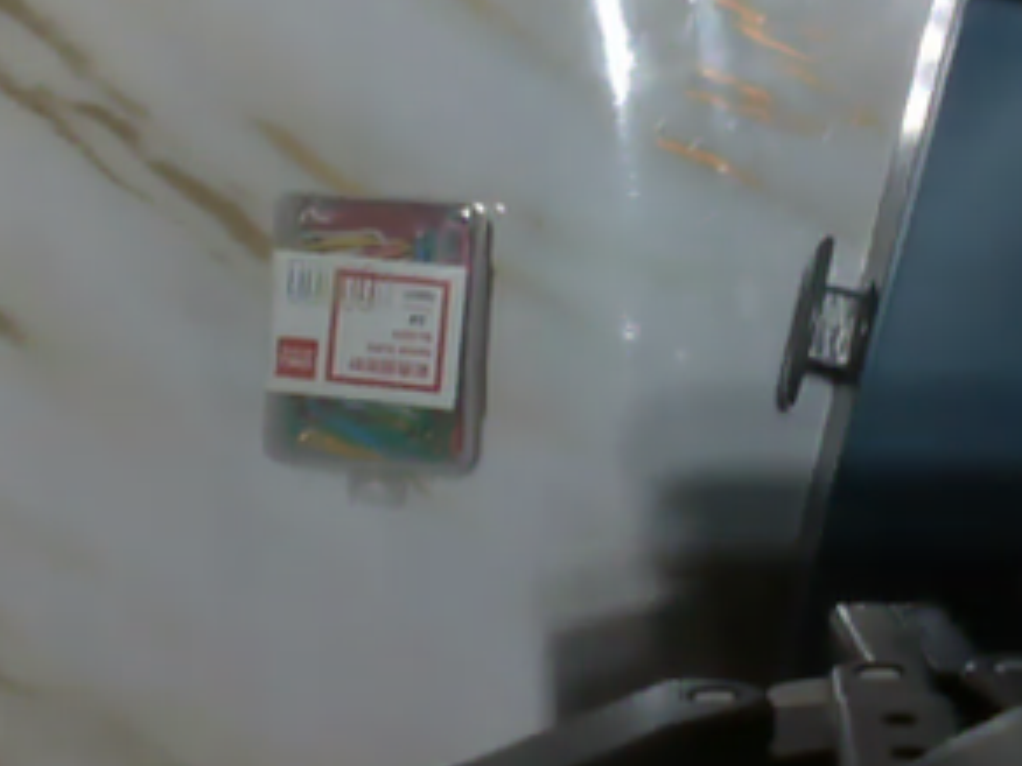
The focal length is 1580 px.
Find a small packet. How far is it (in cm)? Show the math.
Location: (376, 257)
Endpoints: (372, 477), (384, 201)
Size in pixels = √((384 - 372)² + (477 - 201)²) = 276 px
Physical size ≈ 7.1 cm
Depth = focal length × physical size / size in pixels = 1580 × 7.1 / 276 = 40.6 cm
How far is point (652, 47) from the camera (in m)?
0.407
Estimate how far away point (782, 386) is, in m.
0.406
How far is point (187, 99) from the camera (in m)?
0.411
